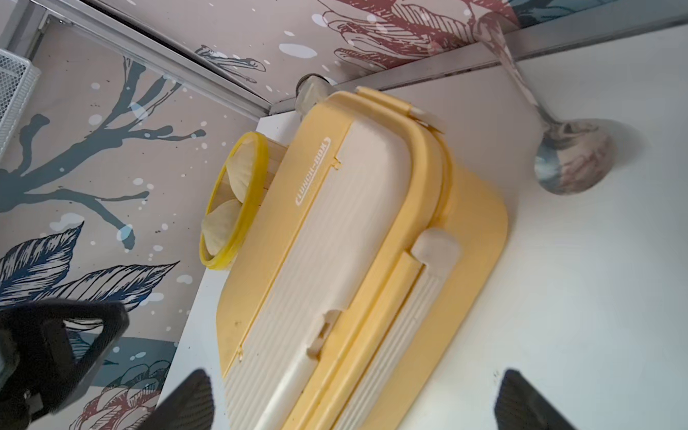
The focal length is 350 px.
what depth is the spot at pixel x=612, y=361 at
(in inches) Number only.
5.6
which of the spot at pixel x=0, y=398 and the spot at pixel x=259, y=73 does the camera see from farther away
spot at pixel x=259, y=73
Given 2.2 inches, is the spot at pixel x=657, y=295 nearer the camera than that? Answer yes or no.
No.
